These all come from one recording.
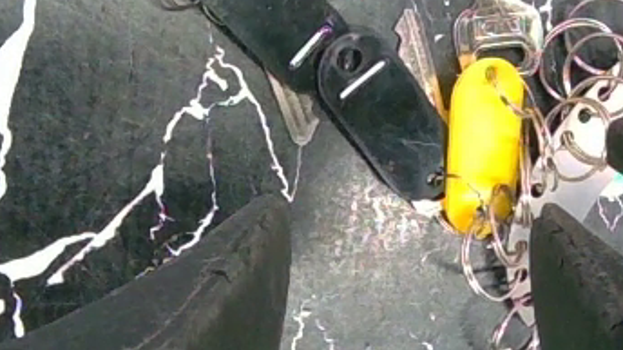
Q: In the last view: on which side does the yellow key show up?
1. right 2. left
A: 1. right
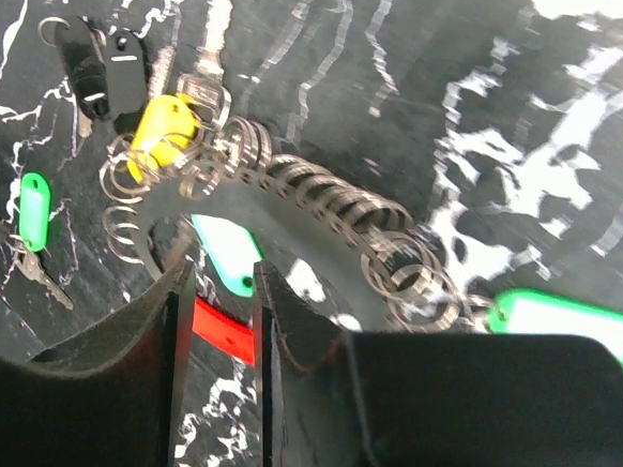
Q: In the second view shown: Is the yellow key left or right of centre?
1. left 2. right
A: 1. left
